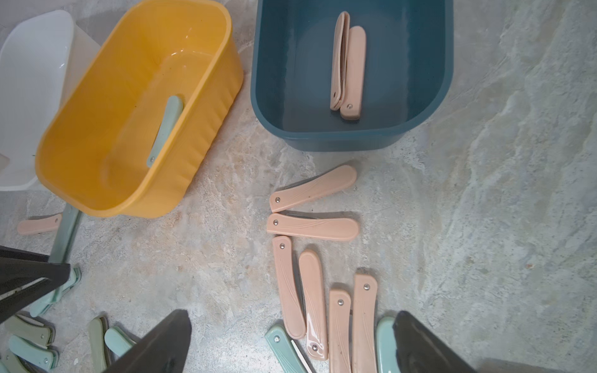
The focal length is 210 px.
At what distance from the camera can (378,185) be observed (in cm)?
23.2

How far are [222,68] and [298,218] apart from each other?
0.177m

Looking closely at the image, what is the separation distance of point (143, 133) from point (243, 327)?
11.24 inches

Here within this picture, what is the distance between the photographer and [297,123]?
0.260m

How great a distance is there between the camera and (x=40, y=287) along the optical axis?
19.3 centimetres

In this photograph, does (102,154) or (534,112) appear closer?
(534,112)

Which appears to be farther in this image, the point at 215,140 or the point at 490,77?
the point at 215,140

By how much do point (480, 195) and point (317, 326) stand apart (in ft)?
0.649

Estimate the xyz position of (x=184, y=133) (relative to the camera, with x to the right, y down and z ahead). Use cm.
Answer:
(-11.8, -5.1, 21.8)

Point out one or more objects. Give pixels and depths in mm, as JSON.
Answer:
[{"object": "marbled grey bench", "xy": [488, 226], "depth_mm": 204}, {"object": "dark blue plastic storage box", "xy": [435, 79], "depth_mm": 183}]

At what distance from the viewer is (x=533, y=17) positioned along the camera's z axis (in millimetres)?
227

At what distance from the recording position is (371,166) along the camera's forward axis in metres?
0.237

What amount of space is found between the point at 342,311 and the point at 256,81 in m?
0.225

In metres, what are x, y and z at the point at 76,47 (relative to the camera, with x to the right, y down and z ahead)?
(-0.305, -0.177, 0.287)

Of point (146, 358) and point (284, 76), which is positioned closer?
point (146, 358)

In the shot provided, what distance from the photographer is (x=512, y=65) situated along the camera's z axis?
8.81 inches

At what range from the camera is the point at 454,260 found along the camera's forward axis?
0.205 metres

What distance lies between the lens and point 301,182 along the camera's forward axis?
251 mm
